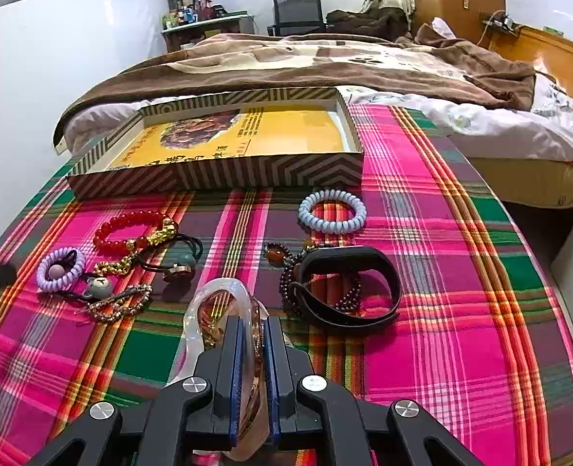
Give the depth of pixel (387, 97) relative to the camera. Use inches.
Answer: 25.2
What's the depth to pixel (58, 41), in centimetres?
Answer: 106.0
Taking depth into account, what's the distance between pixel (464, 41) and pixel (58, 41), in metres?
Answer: 2.370
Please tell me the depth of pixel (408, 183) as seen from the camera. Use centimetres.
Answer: 27.8
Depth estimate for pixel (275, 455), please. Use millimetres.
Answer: 114
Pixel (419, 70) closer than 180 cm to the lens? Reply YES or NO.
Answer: YES
